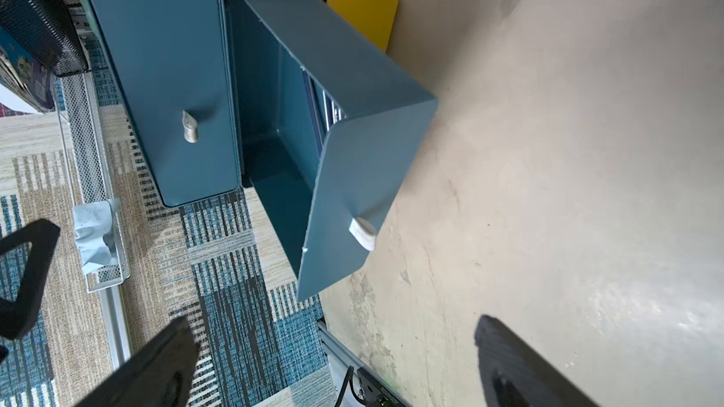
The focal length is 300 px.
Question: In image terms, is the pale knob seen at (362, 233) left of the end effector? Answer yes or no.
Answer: no

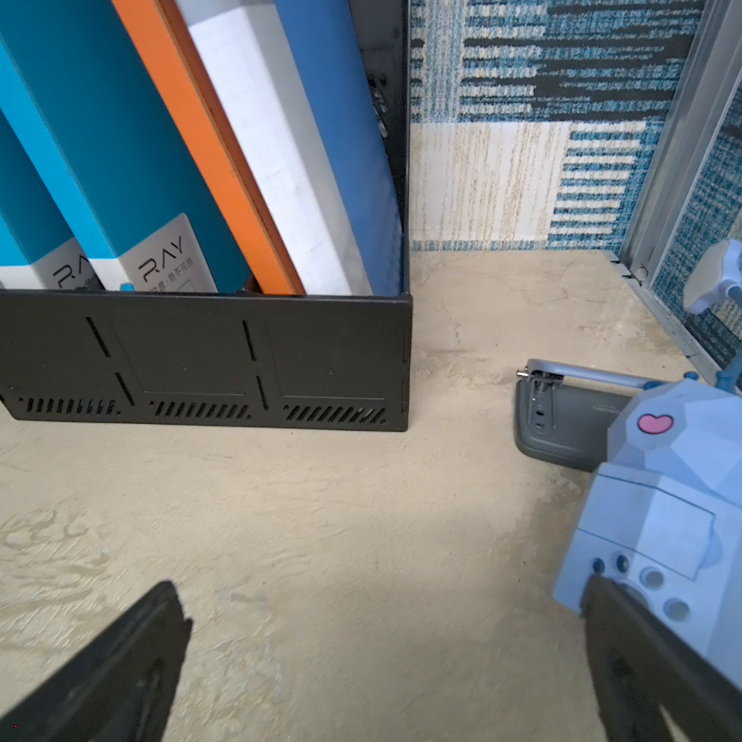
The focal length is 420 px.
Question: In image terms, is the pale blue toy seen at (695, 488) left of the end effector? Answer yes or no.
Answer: no

